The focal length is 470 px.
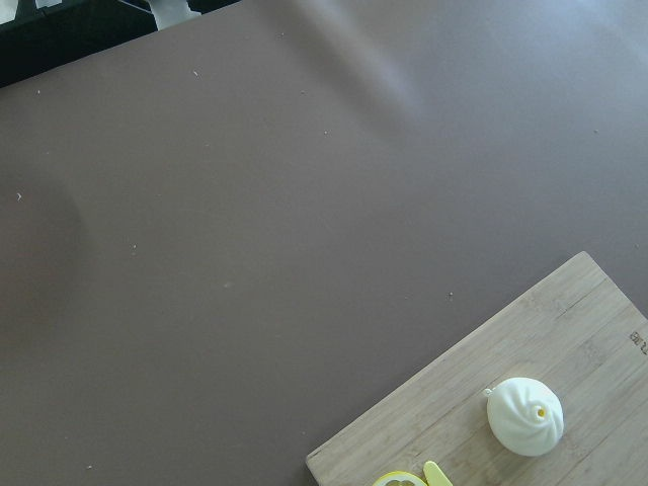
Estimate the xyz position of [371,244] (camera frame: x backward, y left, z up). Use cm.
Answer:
(-45.8, -4.5, 0.1)

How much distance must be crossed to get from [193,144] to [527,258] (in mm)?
355

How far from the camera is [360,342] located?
16.51 inches

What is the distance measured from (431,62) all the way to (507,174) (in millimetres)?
165

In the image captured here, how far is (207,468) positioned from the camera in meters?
0.369

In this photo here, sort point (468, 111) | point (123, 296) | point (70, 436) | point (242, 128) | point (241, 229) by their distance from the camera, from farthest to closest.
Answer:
1. point (468, 111)
2. point (242, 128)
3. point (241, 229)
4. point (123, 296)
5. point (70, 436)

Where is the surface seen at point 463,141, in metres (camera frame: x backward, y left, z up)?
(-0.517, -0.152, 0.115)

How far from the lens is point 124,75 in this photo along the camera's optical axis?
0.506 meters

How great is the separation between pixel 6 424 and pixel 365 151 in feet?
1.315

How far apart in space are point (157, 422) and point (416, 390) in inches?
8.38

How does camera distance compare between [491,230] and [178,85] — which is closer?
[491,230]

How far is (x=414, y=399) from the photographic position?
391mm

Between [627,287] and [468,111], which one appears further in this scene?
[468,111]

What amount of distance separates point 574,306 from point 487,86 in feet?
0.889

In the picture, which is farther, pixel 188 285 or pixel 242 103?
pixel 242 103

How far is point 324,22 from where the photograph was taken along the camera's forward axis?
1.854 ft

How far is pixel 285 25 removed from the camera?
557mm

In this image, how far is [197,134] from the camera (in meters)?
0.487

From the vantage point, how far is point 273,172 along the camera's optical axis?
1.569ft

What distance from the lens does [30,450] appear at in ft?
1.187

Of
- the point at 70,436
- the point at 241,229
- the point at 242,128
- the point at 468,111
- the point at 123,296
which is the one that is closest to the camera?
the point at 70,436

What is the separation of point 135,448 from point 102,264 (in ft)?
0.526

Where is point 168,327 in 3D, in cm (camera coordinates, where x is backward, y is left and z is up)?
(-40.8, 13.5, -7.1)
